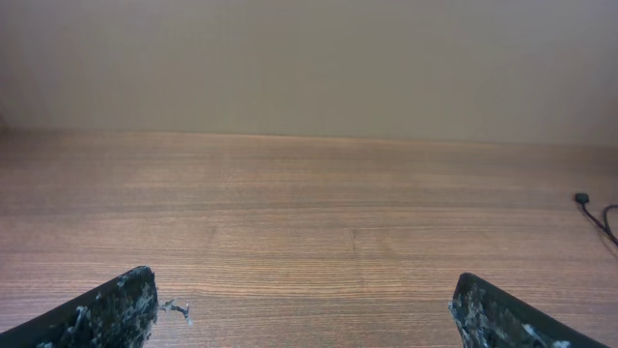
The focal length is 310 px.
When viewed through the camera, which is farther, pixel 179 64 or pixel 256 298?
pixel 179 64

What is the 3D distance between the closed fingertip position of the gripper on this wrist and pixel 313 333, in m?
0.195

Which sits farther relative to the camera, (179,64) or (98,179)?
(179,64)

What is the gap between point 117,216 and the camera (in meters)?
0.379

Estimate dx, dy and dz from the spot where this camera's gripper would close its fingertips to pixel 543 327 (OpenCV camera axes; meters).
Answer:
(0.048, -0.003, -0.033)

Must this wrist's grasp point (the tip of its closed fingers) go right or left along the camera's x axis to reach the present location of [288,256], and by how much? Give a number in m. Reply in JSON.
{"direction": "left", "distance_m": 0.022}

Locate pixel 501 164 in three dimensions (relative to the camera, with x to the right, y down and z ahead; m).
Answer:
(0.348, -0.018, 0.563)

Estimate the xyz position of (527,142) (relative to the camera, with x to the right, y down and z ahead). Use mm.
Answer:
(458, -68, 651)

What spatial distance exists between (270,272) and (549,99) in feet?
2.071

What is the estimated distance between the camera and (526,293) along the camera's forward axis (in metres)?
0.311

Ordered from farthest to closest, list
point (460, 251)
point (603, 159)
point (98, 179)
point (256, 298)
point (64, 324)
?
1. point (603, 159)
2. point (98, 179)
3. point (460, 251)
4. point (256, 298)
5. point (64, 324)

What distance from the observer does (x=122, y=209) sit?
1.289 feet

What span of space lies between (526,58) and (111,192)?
2.346 feet

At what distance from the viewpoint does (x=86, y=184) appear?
43.6 centimetres

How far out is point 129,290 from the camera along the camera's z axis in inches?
3.21

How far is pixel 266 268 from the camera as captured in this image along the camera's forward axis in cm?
32.2

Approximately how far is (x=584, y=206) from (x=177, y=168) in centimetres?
61.5

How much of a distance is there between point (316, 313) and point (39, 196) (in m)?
0.393

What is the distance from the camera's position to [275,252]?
0.342m

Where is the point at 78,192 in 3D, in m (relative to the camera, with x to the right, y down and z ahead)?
(-0.310, 0.024, 0.417)

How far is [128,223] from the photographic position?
368mm

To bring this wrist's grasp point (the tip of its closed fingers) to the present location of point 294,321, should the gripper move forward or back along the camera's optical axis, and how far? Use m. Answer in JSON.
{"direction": "forward", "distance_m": 0.176}

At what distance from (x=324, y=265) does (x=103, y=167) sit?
1.242ft

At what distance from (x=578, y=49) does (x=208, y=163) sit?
68.1cm

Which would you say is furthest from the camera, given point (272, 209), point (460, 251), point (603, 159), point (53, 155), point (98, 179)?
point (603, 159)

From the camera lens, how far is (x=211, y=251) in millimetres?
338

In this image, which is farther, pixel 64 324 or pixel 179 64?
pixel 179 64
